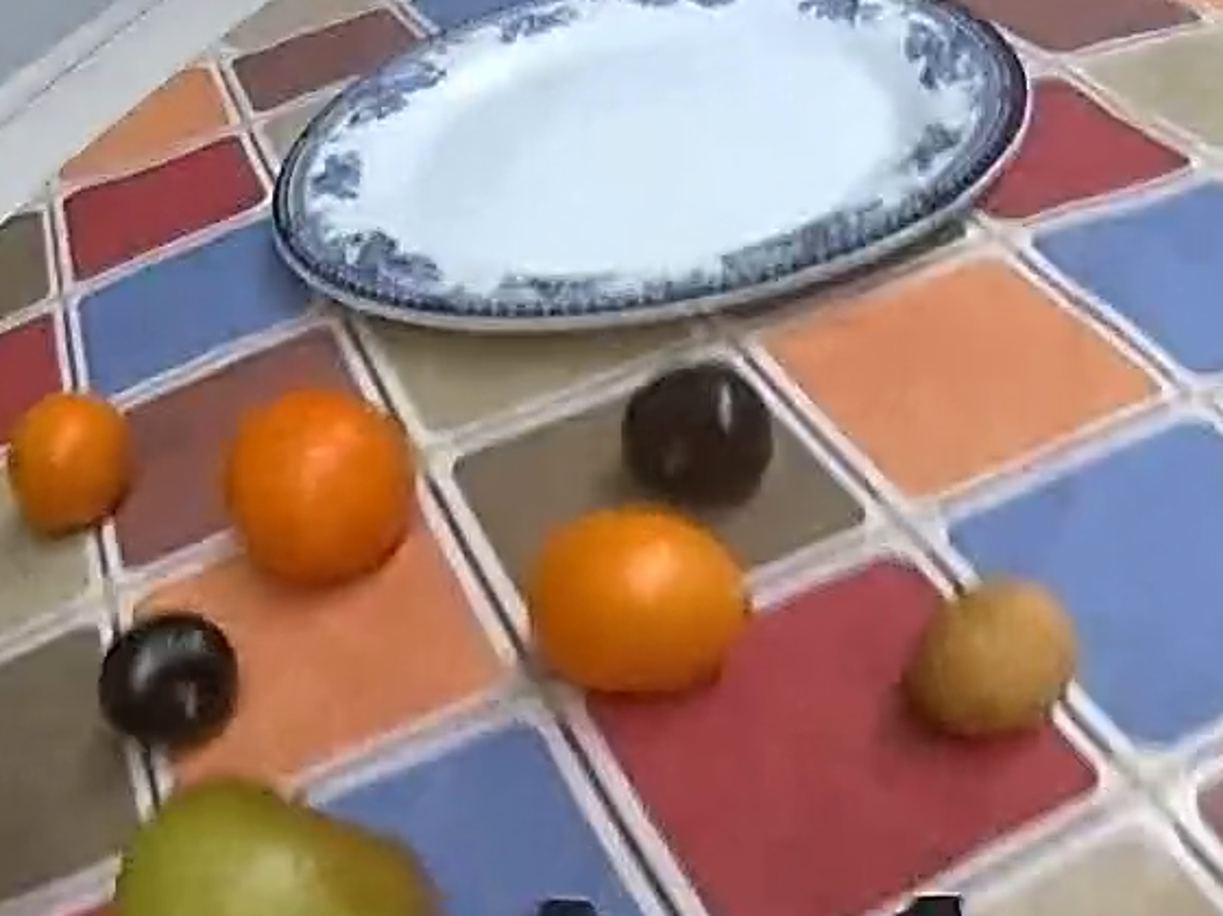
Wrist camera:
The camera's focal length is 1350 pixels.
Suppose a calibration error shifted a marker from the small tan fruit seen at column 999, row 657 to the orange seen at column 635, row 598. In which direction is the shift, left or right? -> left
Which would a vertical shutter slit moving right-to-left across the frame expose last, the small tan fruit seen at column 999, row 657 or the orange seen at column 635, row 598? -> the orange
